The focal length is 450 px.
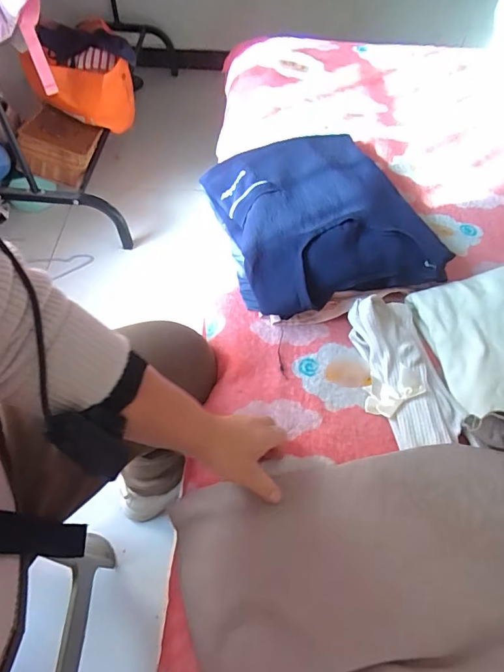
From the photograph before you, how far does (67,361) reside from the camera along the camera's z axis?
355 millimetres

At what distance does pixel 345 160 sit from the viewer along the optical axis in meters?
0.78

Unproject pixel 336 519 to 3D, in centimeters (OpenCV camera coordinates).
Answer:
(9.1, 19.7, 48.8)

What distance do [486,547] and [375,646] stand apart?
0.16 metres

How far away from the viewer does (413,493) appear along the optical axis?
1.642 feet

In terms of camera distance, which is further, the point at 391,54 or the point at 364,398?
the point at 391,54

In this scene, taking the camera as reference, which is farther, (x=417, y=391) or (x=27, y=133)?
(x=27, y=133)

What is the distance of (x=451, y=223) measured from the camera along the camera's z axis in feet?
2.64

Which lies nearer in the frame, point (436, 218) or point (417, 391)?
point (417, 391)

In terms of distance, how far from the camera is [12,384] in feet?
1.14

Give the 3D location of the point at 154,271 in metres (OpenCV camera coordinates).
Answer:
(-0.283, -0.186, 1.320)

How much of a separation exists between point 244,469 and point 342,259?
12.85 inches

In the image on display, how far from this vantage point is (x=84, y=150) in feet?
3.93

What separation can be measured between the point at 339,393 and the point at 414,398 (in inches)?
3.75

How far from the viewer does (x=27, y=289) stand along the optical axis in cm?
33.1

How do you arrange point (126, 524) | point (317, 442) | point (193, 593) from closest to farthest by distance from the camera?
point (193, 593) < point (317, 442) < point (126, 524)

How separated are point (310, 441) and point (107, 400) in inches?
11.21

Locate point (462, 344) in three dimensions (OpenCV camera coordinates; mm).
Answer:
(292, 12, 632)

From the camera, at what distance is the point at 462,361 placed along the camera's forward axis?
2.051 feet

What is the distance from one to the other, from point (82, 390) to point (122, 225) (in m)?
0.97

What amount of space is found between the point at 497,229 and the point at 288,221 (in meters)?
0.40

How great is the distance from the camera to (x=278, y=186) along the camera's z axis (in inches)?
27.86

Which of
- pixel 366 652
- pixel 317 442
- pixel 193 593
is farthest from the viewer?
pixel 317 442
